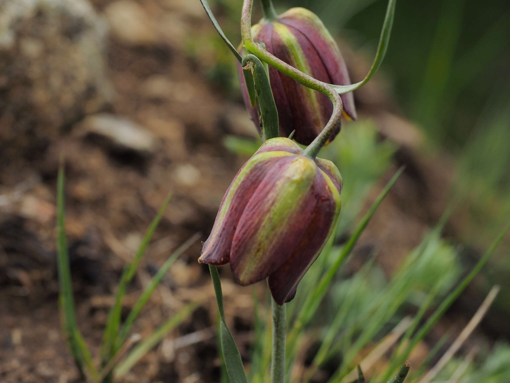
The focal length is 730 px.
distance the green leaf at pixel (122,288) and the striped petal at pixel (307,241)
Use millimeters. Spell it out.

sixty-nine millimetres

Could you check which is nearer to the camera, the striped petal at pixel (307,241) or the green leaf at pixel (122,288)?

the striped petal

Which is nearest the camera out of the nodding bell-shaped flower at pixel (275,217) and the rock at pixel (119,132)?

the nodding bell-shaped flower

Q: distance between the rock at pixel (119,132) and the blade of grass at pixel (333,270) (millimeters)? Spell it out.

one hundred forty-three millimetres

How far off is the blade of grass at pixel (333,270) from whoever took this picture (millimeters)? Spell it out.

one hundred eighty millimetres

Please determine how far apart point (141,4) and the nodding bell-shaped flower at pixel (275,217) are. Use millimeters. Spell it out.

two hundred ninety-six millimetres

